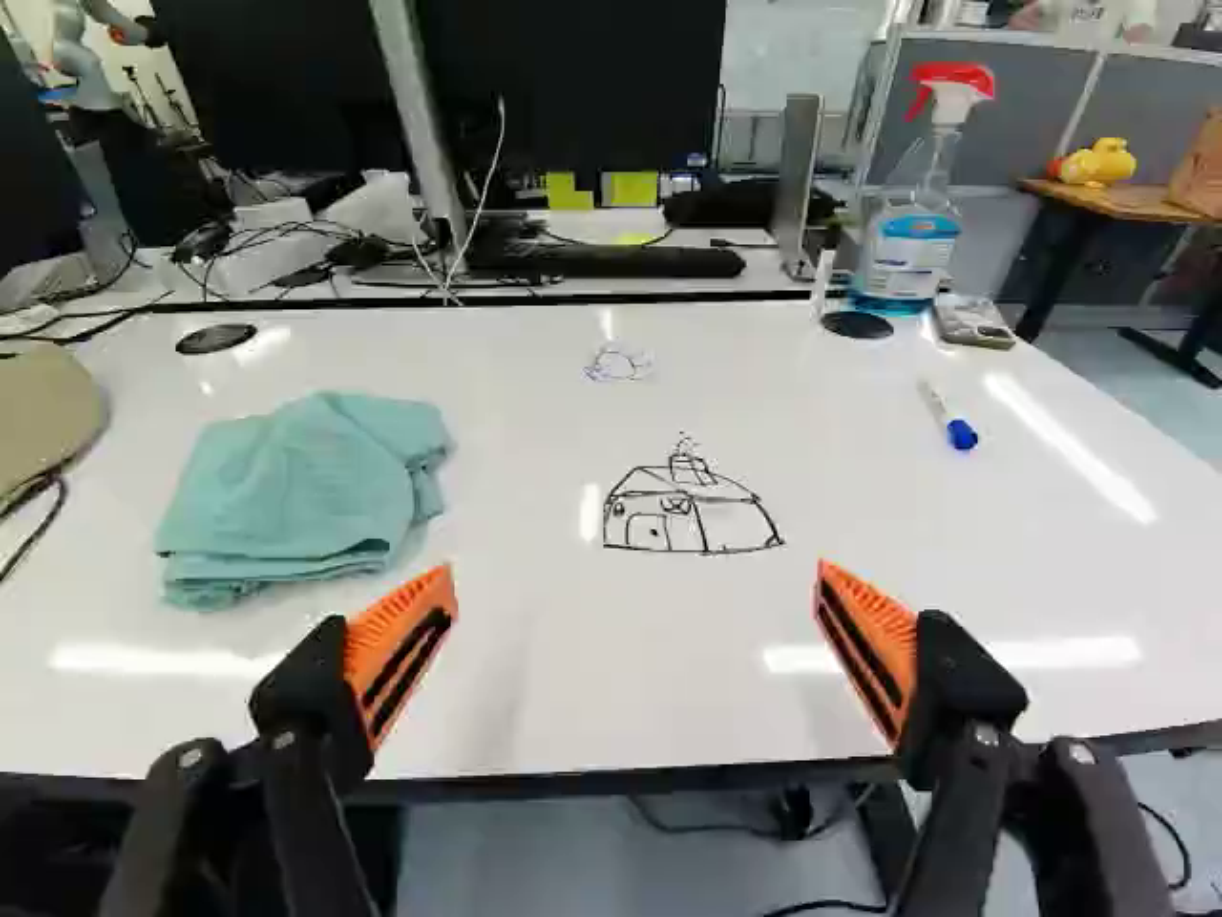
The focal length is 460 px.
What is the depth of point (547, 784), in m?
0.209
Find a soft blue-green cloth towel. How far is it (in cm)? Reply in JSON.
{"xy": [306, 501], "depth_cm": 29.0}
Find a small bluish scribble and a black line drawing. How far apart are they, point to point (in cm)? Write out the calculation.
Small bluish scribble: pixel (619, 363), depth ≈ 52.1 cm
Black line drawing: pixel (690, 512), depth ≈ 33.7 cm
Difference across the image ≈ 16.6 cm
Depth difference = 52.1 - 33.7 = 18.4 cm
Straight-line distance = √(difference across the image² + depth difference²) = √(16.6² + 18.4²) = 24.8 cm
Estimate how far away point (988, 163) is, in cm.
203.8
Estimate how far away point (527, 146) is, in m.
0.598
